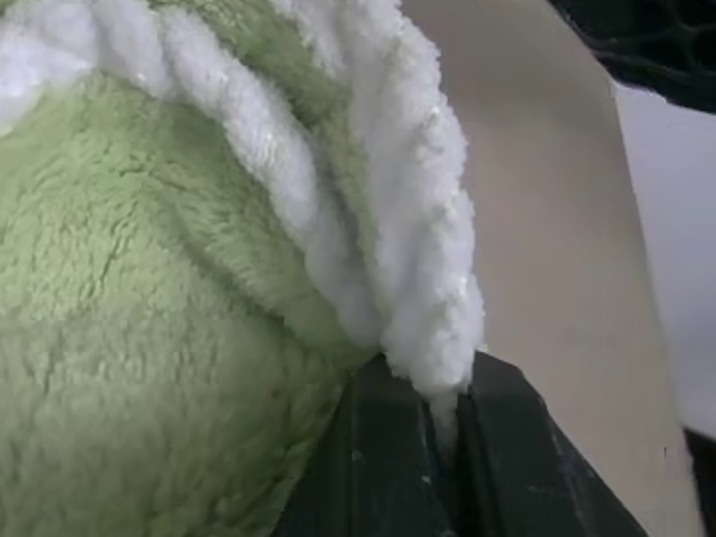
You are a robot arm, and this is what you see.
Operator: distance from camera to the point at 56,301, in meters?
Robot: About 0.086 m from the camera.
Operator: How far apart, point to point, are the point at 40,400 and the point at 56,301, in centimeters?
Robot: Somewhere around 1.2 cm.
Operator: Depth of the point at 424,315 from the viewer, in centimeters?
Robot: Maybe 7.9 cm.
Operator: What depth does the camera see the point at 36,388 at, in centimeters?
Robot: It's roughly 8.0 cm from the lens.
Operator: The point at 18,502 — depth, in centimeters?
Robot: Its depth is about 7.5 cm.
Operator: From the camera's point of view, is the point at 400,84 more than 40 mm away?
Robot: yes
